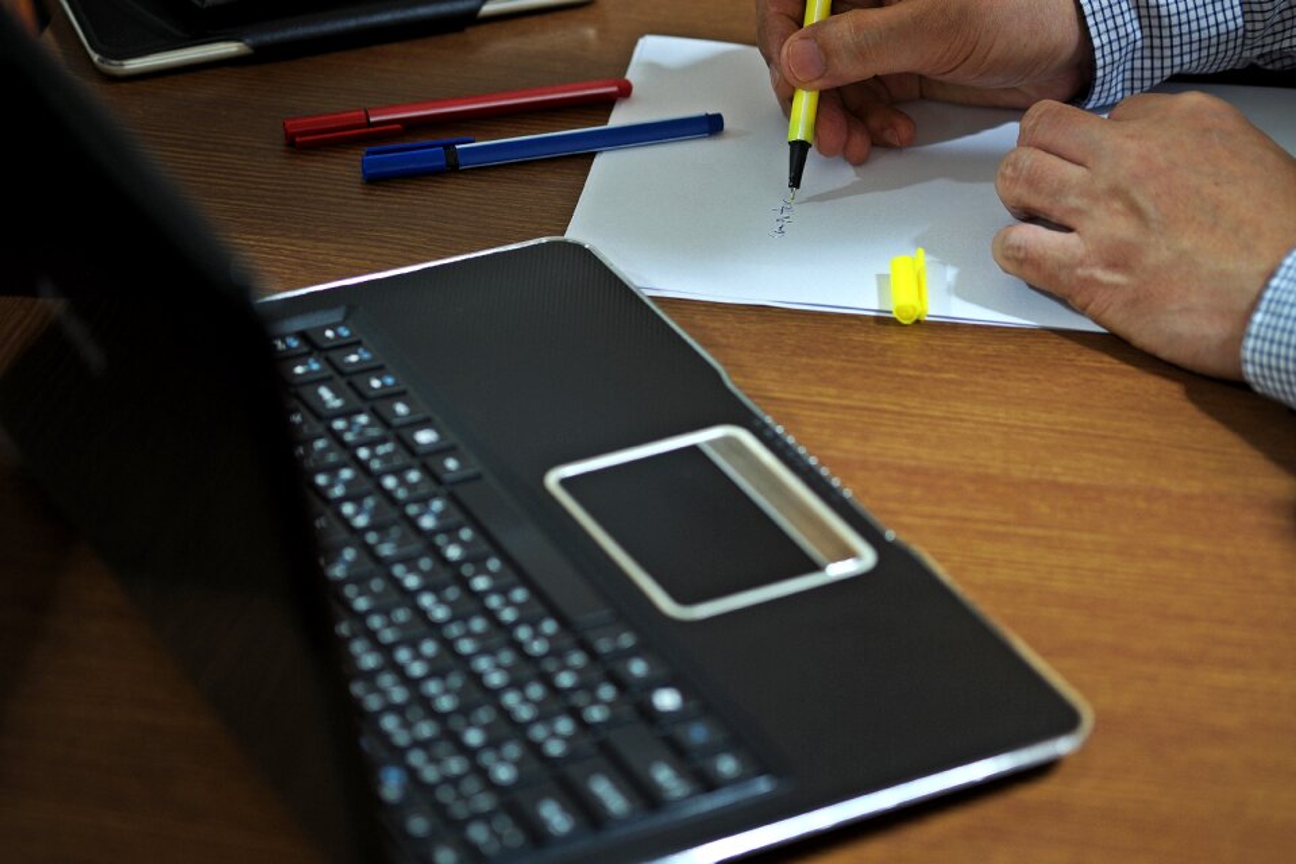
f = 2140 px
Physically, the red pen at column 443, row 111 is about 15cm in length.
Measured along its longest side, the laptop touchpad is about 11cm.
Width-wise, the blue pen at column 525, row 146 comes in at 1cm.
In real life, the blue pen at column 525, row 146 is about 15cm long.
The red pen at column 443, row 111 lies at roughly 90cm from the camera.
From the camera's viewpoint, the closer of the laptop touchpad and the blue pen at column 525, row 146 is the laptop touchpad.
